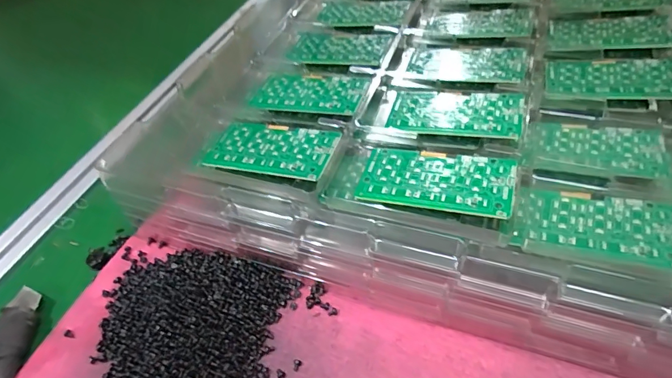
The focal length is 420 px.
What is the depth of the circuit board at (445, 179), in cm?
27.0
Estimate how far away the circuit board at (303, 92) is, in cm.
34.4
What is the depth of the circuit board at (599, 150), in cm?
29.2
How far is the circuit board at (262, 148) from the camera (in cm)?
30.3
